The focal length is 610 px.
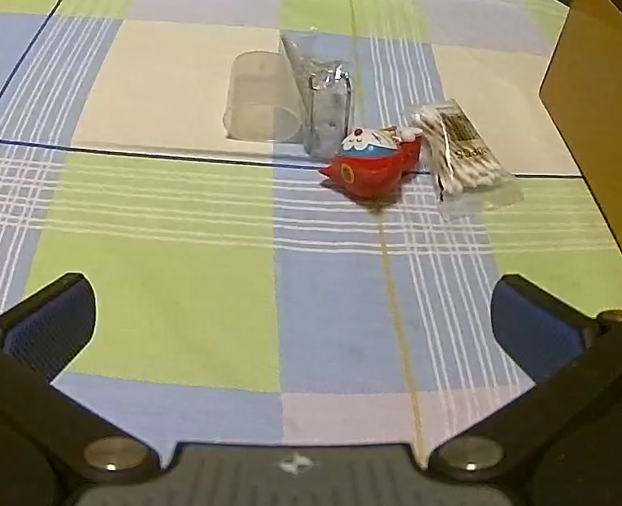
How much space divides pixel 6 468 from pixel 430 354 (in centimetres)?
31.0

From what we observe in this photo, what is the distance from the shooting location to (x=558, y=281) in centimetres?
39.4

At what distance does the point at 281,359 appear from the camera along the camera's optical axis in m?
0.335

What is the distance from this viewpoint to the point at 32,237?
35.7cm

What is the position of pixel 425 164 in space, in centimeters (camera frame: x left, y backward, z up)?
(-8.6, -44.8, 6.5)

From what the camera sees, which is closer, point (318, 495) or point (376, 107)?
point (318, 495)

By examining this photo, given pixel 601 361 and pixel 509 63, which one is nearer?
pixel 601 361

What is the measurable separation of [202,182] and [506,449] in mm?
362

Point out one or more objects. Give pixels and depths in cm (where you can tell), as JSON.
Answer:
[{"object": "clear cup", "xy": [262, 104]}, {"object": "big table", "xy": [180, 268], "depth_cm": 36.4}, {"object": "clear shiny wrapper", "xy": [324, 93]}, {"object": "red toy", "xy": [376, 166], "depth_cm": 39.2}]

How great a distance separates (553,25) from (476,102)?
0.705ft

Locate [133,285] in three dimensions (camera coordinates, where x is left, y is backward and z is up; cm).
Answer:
(10.4, -35.0, -2.2)

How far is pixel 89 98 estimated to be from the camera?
0.442 meters

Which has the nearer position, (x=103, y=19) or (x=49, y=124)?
(x=49, y=124)

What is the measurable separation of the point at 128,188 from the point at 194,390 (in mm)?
154

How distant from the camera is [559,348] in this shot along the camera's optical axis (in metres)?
0.109

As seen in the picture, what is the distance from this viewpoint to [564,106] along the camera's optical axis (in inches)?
19.15

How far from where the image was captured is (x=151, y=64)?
1.566 feet

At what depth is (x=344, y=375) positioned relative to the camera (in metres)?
0.333
